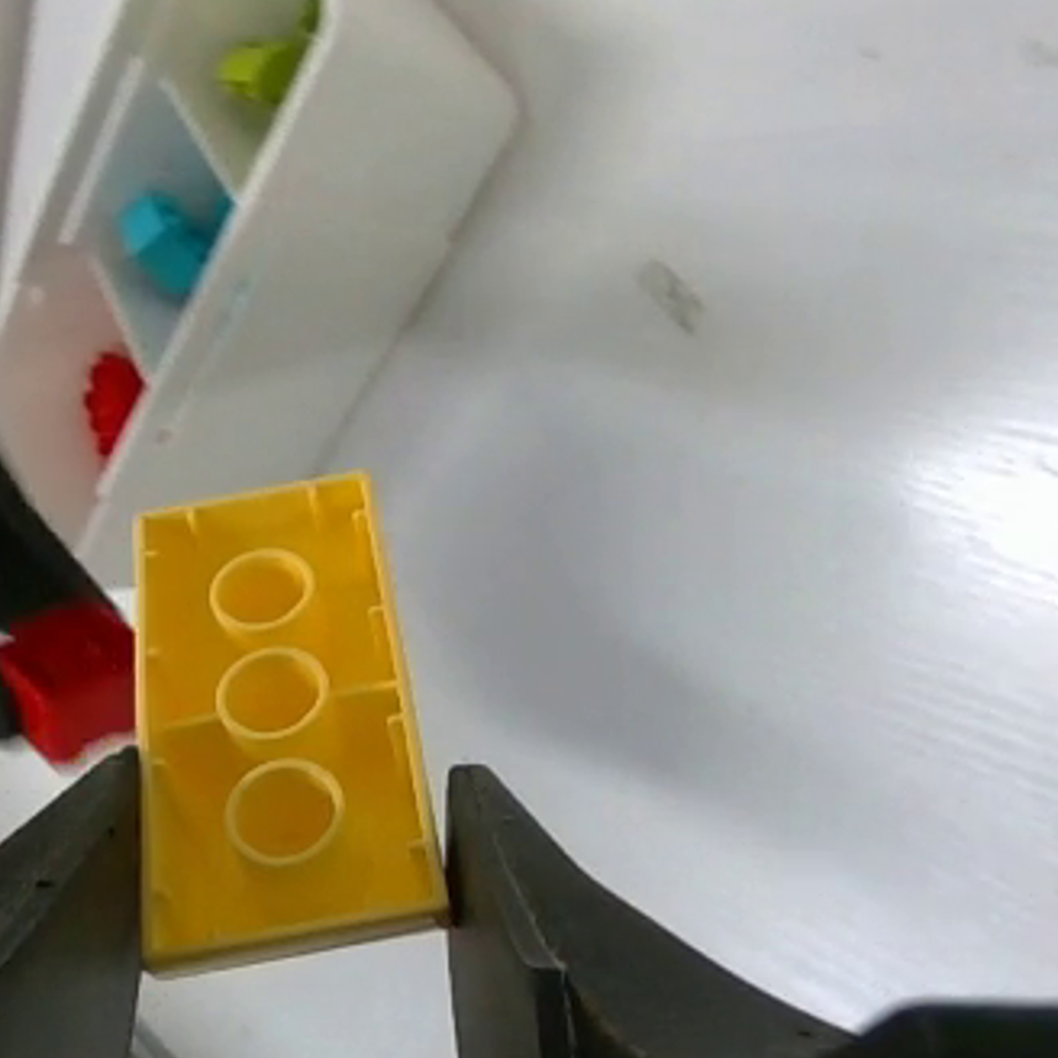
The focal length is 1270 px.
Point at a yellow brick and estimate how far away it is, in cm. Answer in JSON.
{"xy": [272, 717], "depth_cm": 14.2}
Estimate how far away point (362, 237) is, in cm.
43.8
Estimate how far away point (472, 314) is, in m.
0.455
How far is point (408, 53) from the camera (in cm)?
39.1
